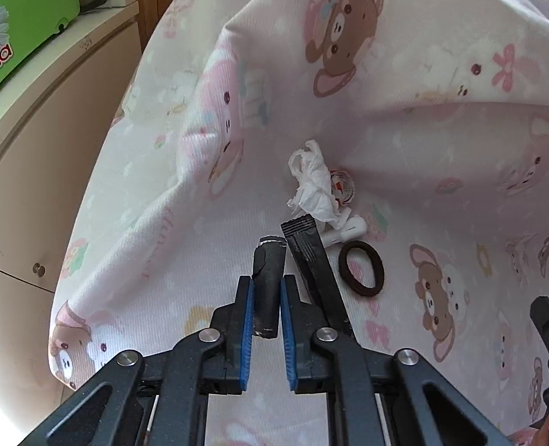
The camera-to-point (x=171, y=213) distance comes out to 12.3 cm.
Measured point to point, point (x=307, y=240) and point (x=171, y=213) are 8.4 cm apart.
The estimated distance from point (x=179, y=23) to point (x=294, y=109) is 12.5 cm.
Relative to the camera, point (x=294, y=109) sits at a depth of 16.5 cm.
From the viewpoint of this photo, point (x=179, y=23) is 16.2 cm away.
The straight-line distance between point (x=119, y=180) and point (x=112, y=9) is 33.8 cm.
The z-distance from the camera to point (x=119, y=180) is 17.1 cm.
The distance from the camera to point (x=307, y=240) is 16.5 cm.
